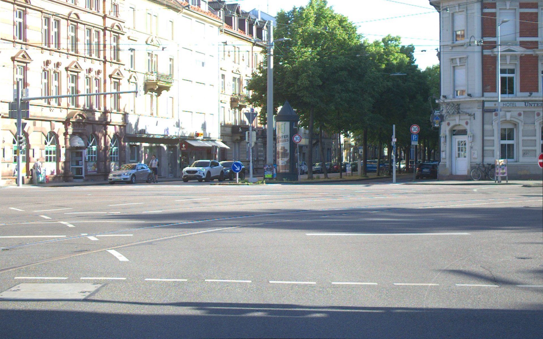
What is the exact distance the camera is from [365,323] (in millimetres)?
8685

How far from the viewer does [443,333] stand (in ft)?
27.0

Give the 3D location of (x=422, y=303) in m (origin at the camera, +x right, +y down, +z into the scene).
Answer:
(1.53, 1.36, 9.69)

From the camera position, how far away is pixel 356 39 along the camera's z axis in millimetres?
69381

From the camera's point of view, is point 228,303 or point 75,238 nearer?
point 228,303

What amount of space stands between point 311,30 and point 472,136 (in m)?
15.3

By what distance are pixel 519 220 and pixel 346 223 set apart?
3.99 m

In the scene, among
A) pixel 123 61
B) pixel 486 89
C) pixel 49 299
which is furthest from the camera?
pixel 123 61

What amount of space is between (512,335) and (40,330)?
3.90m

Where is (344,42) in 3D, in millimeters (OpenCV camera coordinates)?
(5283, -8655, 68390)

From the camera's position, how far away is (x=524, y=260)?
13.6 m

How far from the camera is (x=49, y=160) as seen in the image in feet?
201

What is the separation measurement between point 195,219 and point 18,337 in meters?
12.5

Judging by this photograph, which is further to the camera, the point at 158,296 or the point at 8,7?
the point at 8,7

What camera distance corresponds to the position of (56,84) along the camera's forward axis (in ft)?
216

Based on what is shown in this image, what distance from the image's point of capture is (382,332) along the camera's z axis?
8161mm

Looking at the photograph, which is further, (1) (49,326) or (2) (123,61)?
(2) (123,61)

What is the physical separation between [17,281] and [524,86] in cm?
5061

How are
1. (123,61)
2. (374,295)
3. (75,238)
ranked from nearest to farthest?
(374,295)
(75,238)
(123,61)

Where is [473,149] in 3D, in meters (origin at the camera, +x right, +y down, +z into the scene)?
(12.97, -1.08, 61.83)

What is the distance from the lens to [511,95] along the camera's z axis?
5735 cm

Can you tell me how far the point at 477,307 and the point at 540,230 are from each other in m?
9.17

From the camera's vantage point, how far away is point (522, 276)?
11.8 metres
